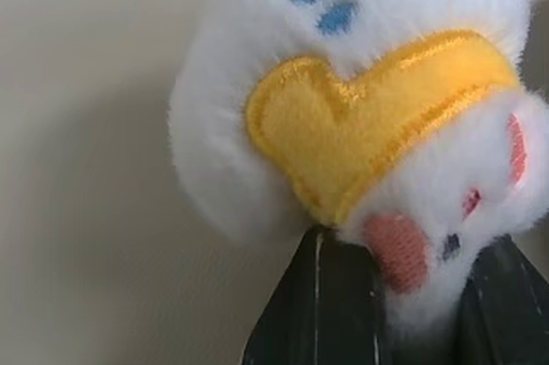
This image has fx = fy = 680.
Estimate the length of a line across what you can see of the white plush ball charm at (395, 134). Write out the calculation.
Actual size ≈ 4.5 cm
Endpoints: (285, 235), (529, 12)
Size in the image = sqrt((529 - 285)^2 + (235 - 12)^2) = 331 px
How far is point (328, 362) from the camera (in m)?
0.06
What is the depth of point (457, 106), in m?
0.07
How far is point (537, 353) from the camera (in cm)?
6.5
